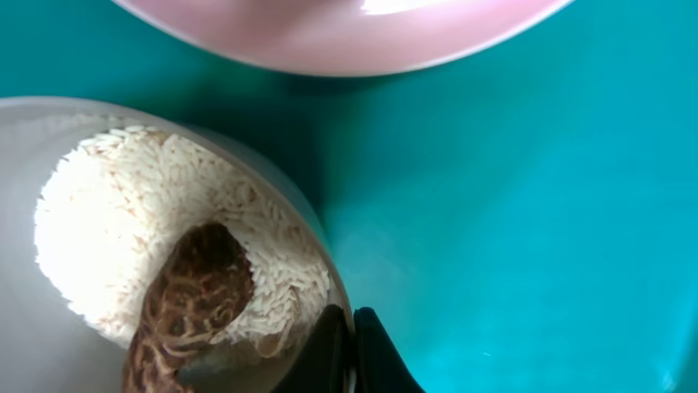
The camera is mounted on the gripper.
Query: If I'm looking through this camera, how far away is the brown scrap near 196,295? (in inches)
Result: 4.3 in
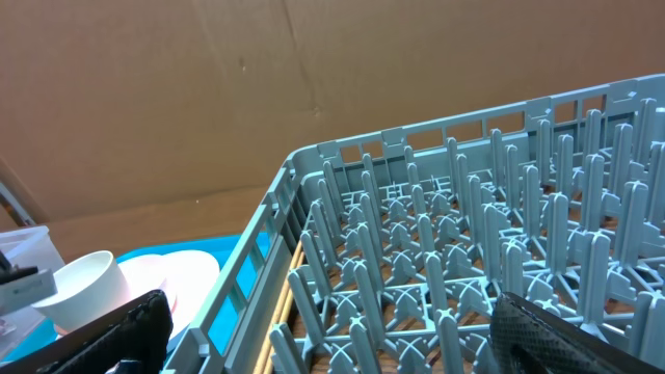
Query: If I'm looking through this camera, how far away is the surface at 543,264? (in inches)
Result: 11.8 in
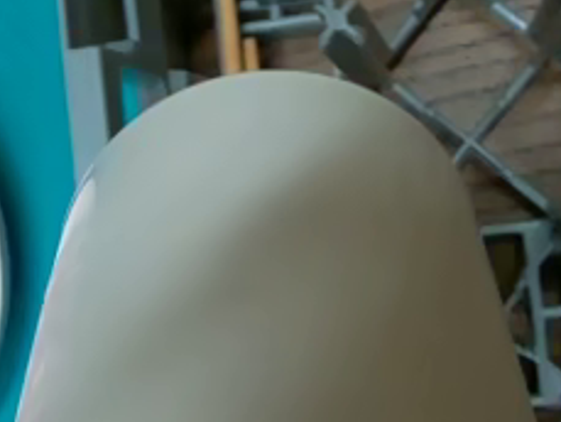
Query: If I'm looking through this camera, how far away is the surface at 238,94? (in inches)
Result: 4.2 in
